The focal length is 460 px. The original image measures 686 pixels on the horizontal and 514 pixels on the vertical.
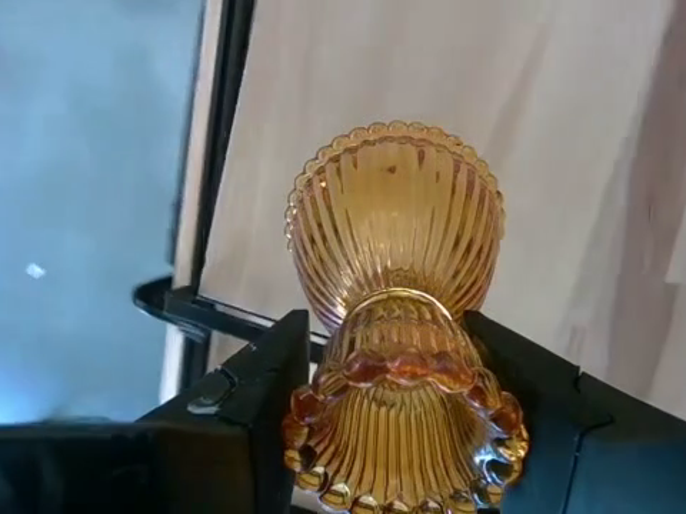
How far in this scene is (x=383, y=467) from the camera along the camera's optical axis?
81 millimetres

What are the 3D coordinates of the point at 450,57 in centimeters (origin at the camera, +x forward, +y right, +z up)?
(22.8, 5.3, 9.8)

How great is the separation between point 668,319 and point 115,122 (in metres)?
1.54

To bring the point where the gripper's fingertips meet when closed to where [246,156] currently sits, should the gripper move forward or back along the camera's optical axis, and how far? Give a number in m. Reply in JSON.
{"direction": "forward", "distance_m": 0.146}

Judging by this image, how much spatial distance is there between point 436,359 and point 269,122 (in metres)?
0.21

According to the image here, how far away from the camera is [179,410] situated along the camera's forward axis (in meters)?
0.06

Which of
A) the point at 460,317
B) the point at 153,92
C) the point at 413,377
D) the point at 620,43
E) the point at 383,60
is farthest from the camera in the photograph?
the point at 153,92

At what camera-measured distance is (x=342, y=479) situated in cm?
8.0

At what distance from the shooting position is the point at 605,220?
354 millimetres

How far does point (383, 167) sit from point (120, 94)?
1567 millimetres

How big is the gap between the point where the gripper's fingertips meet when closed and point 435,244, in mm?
26

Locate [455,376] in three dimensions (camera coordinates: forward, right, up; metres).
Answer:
(0.070, 0.017, -0.018)

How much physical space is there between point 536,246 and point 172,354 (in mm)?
336

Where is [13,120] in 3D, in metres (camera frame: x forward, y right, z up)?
(1.543, -1.106, 0.458)

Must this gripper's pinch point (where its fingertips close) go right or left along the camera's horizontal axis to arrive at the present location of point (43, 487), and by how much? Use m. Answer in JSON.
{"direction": "left", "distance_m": 0.034}

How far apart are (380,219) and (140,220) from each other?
1.51 m

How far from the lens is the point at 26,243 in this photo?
159.3cm

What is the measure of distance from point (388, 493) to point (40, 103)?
183.0cm

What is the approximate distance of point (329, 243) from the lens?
11.1 centimetres

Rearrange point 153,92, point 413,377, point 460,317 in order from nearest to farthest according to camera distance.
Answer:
point 413,377 < point 460,317 < point 153,92

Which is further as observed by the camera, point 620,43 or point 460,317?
point 620,43

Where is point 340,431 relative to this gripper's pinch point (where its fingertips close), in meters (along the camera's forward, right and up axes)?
(-0.026, -0.011, -0.012)

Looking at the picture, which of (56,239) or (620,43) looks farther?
(56,239)

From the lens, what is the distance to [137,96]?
1419 millimetres

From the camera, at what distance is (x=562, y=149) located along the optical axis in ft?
1.17

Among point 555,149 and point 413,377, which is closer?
point 413,377

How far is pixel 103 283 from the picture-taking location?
1.53m
